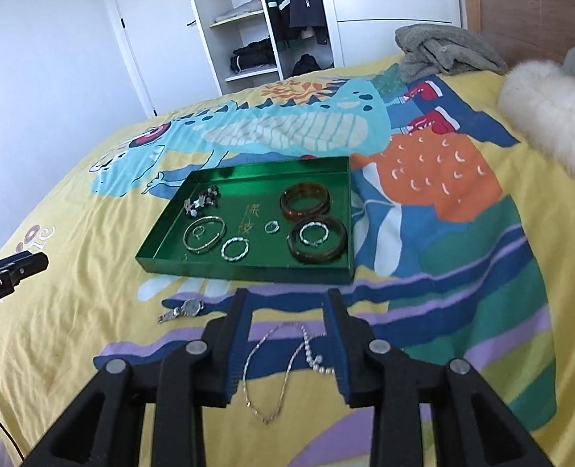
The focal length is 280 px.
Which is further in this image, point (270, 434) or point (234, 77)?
point (234, 77)

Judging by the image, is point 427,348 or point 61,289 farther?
point 61,289

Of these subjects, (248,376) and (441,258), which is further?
(441,258)

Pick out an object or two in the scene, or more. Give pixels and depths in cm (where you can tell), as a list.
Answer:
- silver watch (185,309): 31.5 cm
- silver chain necklace (280,363)
- green tray (246,273): 32.1 cm

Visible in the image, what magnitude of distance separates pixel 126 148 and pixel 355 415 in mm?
1072

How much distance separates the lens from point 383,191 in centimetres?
36.7

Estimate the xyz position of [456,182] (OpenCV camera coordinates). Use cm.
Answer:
(22.8, -6.7, 31.3)

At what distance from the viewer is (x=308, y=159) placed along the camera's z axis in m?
0.442

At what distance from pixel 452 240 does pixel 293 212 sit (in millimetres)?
217

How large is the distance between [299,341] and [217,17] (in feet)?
6.097

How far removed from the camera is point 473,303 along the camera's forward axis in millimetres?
223

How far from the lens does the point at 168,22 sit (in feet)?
5.194

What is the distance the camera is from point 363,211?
14.46 inches

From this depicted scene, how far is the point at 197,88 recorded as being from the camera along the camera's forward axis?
2016 millimetres

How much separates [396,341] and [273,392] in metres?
0.128

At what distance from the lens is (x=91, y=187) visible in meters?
0.680

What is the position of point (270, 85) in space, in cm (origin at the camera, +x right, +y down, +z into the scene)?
(-7.1, -60.5, 100.5)

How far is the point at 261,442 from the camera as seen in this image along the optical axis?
0.195 meters
